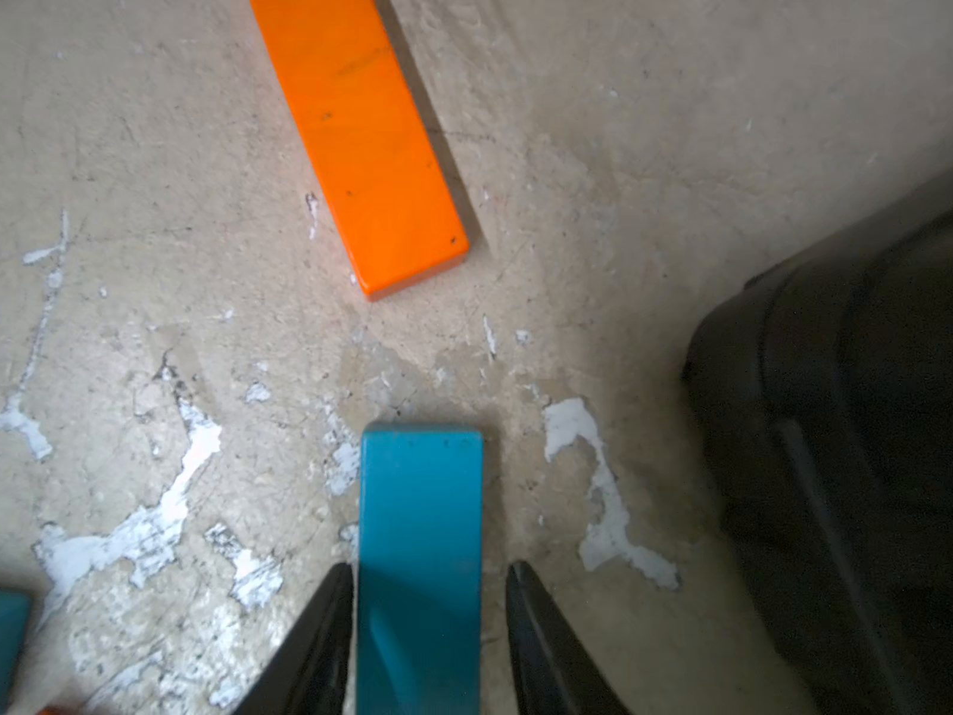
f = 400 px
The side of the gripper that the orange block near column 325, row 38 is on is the left.
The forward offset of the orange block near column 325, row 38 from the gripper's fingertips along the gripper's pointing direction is 57 mm.
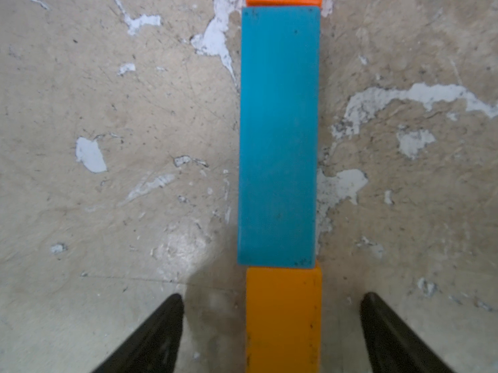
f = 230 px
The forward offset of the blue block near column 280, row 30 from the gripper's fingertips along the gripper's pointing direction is 35 mm.
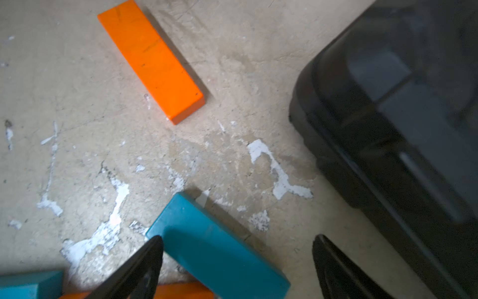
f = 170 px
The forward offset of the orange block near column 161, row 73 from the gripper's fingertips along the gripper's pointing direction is 64 mm.
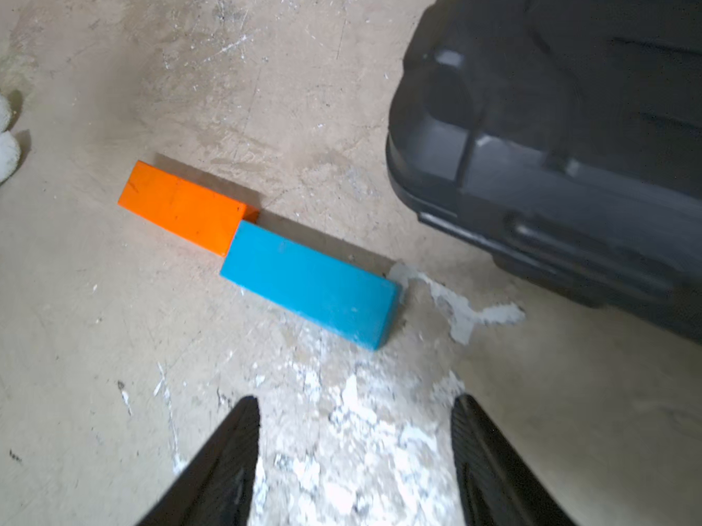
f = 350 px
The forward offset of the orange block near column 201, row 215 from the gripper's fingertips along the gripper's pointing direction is 112 mm.
